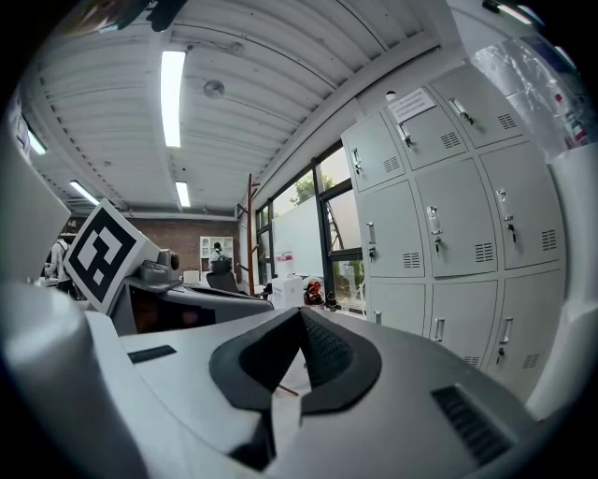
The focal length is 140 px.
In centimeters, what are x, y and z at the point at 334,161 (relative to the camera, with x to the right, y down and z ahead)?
(48.0, -108.3, 184.9)

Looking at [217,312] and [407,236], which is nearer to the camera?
[217,312]

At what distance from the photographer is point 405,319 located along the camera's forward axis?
0.50 metres

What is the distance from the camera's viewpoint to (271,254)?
324.6 centimetres

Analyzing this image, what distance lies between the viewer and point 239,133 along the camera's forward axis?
5.566 ft

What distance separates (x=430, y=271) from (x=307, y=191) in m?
2.11

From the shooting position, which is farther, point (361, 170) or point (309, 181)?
point (309, 181)

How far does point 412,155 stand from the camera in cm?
47.9

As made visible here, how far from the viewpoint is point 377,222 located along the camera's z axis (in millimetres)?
635

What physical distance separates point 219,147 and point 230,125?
0.48 metres

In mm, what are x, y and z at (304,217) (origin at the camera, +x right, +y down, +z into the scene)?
(46, -328, 2335)

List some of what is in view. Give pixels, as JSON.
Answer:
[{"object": "lockers", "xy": [438, 234]}]

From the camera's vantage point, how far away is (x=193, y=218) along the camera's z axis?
12.034ft

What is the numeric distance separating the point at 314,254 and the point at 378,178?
161.7 cm

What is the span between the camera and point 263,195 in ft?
10.68

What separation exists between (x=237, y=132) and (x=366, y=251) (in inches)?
89.08

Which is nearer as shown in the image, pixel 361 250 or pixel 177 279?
pixel 177 279

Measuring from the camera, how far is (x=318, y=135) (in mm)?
1647
